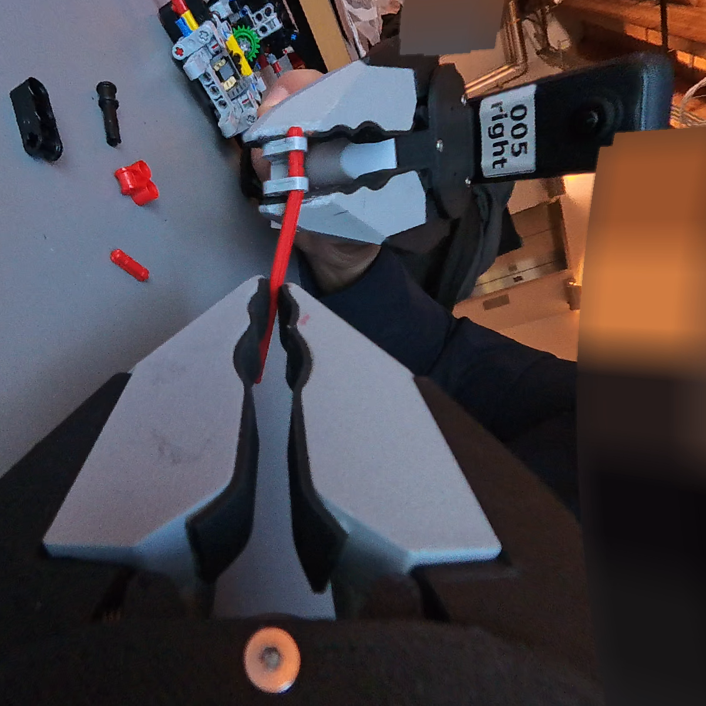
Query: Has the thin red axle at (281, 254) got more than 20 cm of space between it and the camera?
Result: No.
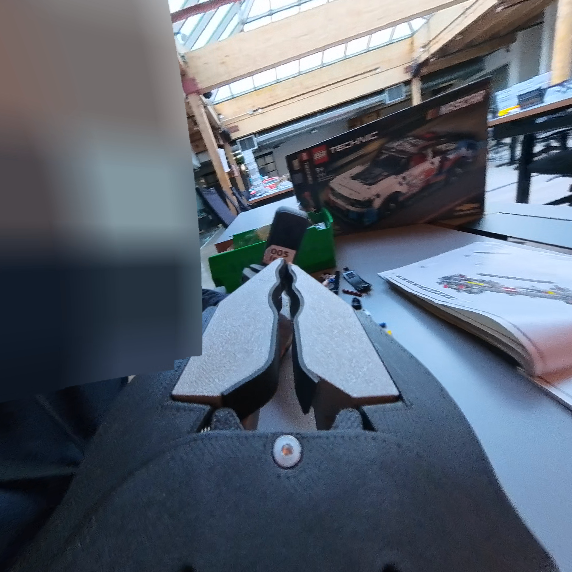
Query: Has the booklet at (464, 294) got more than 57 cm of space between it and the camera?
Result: No.
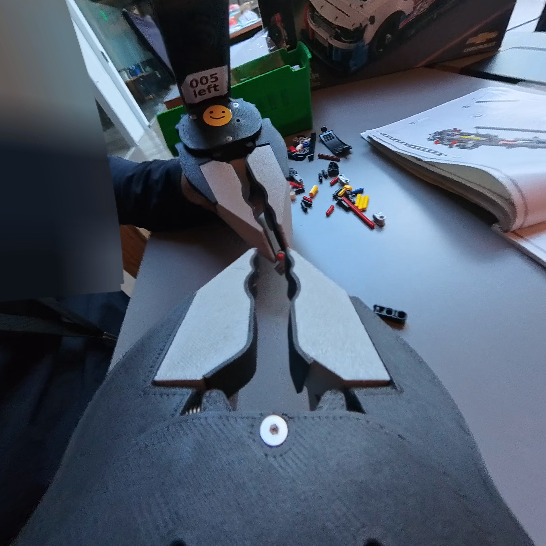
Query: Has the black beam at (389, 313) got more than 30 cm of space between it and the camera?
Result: No.
